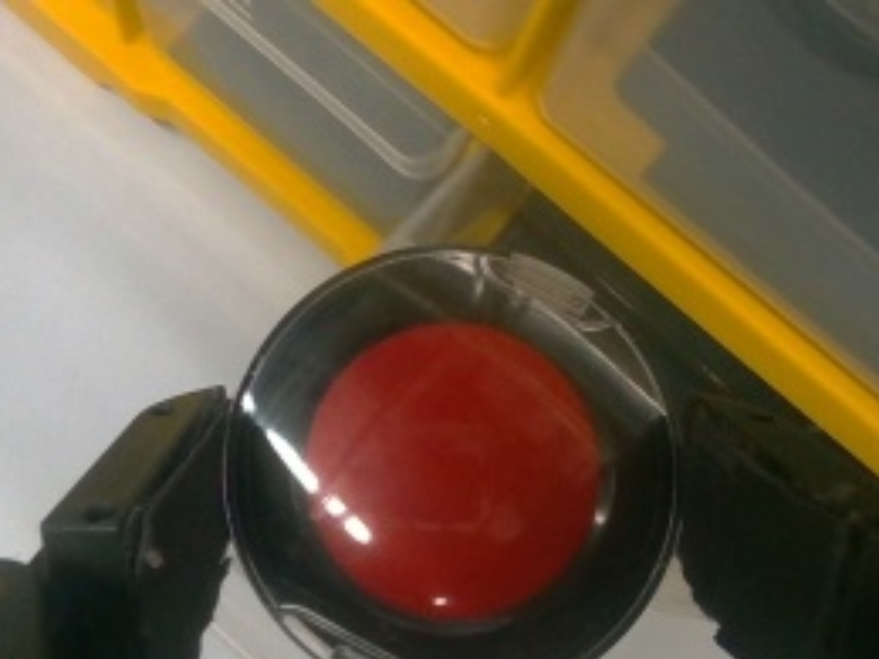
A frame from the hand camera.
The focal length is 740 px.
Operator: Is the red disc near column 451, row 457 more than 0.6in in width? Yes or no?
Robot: Yes
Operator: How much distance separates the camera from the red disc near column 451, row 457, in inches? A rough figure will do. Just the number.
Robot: 3
